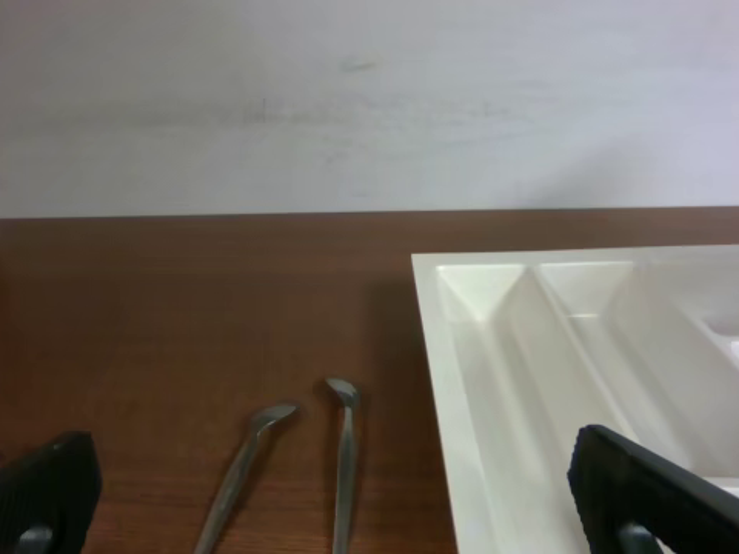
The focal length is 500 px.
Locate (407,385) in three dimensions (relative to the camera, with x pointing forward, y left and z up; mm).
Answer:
(359, -26, -77)

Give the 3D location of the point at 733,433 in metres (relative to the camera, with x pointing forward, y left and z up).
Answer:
(0.293, -0.205, -0.088)

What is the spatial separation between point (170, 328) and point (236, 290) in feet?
0.252

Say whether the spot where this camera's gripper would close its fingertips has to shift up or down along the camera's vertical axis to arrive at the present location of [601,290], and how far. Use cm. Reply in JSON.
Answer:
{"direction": "up", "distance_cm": 2.4}

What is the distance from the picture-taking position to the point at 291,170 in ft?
2.005

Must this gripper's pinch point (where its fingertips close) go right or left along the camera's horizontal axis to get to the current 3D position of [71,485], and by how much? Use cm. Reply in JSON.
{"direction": "left", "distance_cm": 4.5}

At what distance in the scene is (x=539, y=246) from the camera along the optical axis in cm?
53.7

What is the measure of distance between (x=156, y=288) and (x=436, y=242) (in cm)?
29.8

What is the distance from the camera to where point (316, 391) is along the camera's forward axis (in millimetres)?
354

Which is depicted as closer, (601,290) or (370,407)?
(370,407)

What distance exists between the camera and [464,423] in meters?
0.237

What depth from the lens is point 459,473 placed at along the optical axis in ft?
0.684

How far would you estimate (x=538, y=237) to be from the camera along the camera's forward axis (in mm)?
555

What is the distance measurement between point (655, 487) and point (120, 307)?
47.0 centimetres

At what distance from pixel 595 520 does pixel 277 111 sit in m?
0.562

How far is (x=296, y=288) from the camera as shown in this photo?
47.8 centimetres

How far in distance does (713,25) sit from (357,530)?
58.9 cm

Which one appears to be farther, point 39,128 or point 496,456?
point 39,128

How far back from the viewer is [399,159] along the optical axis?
0.602 m

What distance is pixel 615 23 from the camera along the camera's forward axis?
52.7cm

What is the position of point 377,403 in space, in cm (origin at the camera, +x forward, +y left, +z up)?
(34.3, -0.5, -8.7)

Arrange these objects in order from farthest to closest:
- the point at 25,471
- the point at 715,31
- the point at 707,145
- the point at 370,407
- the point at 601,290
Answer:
the point at 707,145
the point at 715,31
the point at 601,290
the point at 370,407
the point at 25,471

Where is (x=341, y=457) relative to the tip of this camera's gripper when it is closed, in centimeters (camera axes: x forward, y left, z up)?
(20.8, 1.1, -7.6)

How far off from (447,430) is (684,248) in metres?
0.297

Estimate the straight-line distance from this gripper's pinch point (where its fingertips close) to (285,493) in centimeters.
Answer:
21.2

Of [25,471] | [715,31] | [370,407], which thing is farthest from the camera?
[715,31]
